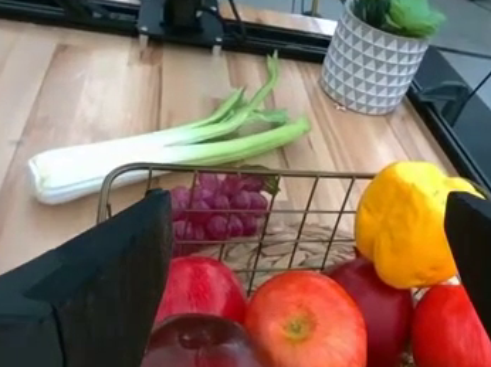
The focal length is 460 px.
Input: If the picture were reflected across its vertical centre line, is the dark red apple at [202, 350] then to the left or right of the yellow pepper at [400, 238]?
1: right
2: left
Output: 1: right
Input: If this image were projected onto a thin screen and watched from behind the screen, would the dark red apple appear to the right or left of the yellow pepper at [400, 238]?
1: right
2: left
Output: 1: right
Input: If the gripper ignored the item closer to the image's top edge, which of the dark red apple or the yellow pepper at [400, 238] would it pick?
1: the dark red apple
2: the yellow pepper
Output: 1: the dark red apple
Input: Were both items moved onto the same ray from the camera without changing their distances, which would be the occluder, the dark red apple or the yellow pepper at [400, 238]?
1: the yellow pepper
2: the dark red apple
Output: 2: the dark red apple
